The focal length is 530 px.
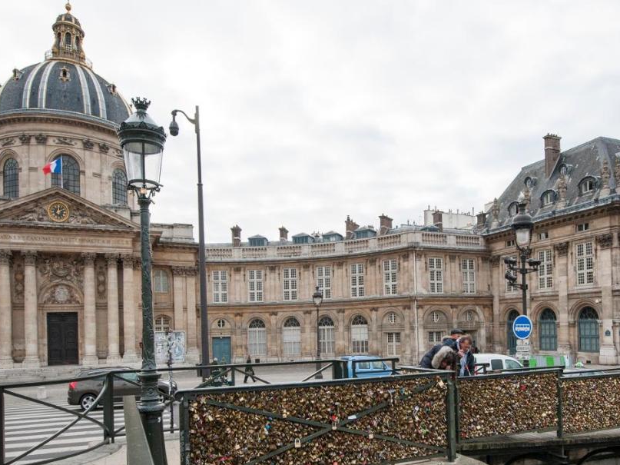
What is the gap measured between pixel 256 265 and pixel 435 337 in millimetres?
15327

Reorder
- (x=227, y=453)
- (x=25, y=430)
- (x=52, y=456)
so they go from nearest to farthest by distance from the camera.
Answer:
(x=227, y=453), (x=52, y=456), (x=25, y=430)

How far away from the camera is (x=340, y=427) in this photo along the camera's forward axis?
233 inches

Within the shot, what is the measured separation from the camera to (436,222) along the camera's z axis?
47.4 m

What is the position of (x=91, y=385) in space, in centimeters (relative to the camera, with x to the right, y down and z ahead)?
(-697, 496, 1735)

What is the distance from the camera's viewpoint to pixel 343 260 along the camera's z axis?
41.4 meters

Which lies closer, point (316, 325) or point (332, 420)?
point (332, 420)

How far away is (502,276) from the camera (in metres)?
39.0

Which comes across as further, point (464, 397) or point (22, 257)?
point (22, 257)

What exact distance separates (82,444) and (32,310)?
27.4 meters

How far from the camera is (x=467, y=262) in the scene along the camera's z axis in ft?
132

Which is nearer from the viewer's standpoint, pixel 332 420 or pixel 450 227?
pixel 332 420

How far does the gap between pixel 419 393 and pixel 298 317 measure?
118 ft

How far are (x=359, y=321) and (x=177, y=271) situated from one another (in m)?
14.3

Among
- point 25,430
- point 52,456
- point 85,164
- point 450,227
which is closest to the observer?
point 52,456

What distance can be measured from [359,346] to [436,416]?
34628mm

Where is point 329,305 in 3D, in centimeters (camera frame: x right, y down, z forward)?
(161, 585, 4152)

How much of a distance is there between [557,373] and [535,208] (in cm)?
3448

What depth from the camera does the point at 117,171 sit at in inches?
1746

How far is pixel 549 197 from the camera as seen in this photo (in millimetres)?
38042

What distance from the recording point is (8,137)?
41.7 metres

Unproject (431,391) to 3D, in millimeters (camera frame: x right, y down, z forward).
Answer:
(1563, 2045, 6515)

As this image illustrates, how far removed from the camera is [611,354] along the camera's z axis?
30.5 metres
